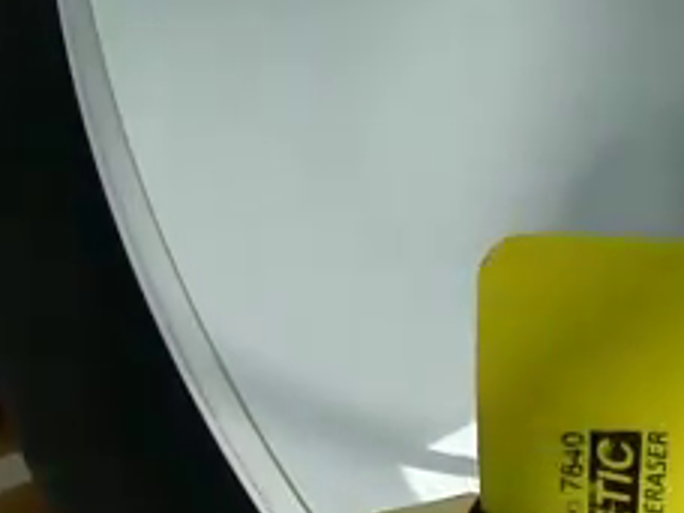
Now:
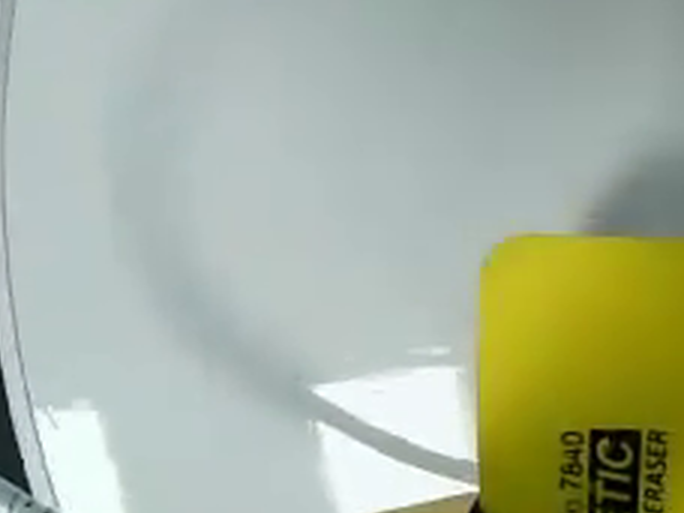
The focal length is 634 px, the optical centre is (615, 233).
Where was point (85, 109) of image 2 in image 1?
[289, 119]
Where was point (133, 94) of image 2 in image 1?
[367, 72]
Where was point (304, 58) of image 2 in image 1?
out of view
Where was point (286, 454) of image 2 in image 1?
out of view
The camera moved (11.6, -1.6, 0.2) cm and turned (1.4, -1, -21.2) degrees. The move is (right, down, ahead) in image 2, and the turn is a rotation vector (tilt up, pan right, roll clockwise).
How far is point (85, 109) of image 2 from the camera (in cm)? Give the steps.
Match in image 1: (289, 119)
Lens distortion: too large to triangulate
Depth ≈ 16.5 cm
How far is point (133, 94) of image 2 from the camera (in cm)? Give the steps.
Match in image 1: (367, 72)
Lens distortion: too large to triangulate
Depth ≈ 16.4 cm
